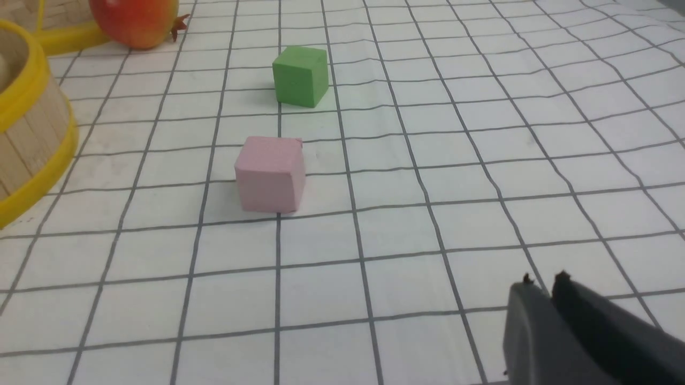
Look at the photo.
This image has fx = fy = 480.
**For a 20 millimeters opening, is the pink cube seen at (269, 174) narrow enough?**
No.

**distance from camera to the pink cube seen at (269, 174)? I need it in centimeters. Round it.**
It's about 28 centimeters away.

